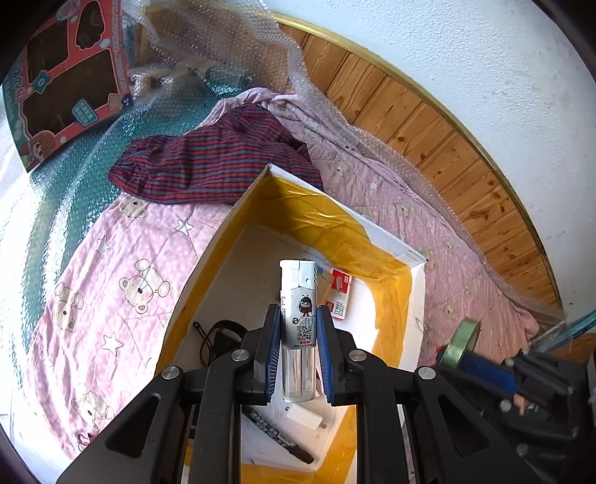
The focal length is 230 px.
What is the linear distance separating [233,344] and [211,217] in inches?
6.93

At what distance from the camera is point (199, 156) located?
288 mm

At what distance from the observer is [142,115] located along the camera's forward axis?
1.004ft

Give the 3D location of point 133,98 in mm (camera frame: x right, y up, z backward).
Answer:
(-343, 320, -300)

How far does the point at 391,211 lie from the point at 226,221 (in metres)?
0.386

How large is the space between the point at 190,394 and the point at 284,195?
0.726 feet

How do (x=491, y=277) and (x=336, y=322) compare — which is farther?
(x=491, y=277)

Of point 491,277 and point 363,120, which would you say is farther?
point 491,277

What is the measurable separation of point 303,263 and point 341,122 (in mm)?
419

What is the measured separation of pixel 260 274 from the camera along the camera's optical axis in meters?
0.295

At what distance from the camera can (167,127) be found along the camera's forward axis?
13.59 inches

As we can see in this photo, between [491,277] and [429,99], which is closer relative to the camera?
[429,99]

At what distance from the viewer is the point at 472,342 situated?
96mm

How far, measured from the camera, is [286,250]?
320 millimetres

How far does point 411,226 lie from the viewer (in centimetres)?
46.9

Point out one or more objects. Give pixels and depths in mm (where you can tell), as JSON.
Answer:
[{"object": "white box", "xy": [415, 298], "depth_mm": 239}, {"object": "striped cloth", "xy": [209, 164], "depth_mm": 293}, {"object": "marker", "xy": [279, 434], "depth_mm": 209}, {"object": "clear lighter", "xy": [299, 320]}, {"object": "pink bear-print quilt", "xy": [123, 276], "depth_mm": 227}]

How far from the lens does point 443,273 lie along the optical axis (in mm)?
457

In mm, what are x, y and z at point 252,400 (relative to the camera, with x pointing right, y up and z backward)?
(-16, -51, -65)
